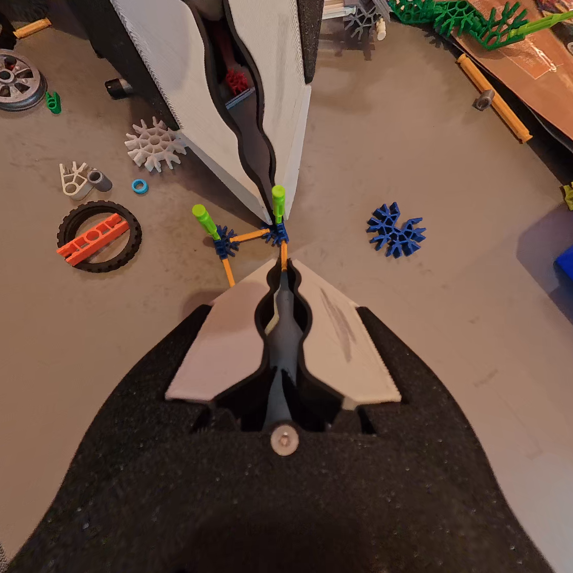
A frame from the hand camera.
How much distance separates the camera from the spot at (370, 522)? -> 4.1 cm.
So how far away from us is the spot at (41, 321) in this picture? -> Somewhere near 13.8 cm.
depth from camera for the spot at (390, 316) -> 15.3 cm from the camera.
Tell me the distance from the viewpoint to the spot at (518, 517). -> It's about 13.4 cm away.
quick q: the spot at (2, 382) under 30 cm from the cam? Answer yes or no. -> Yes
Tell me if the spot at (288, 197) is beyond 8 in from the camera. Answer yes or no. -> No
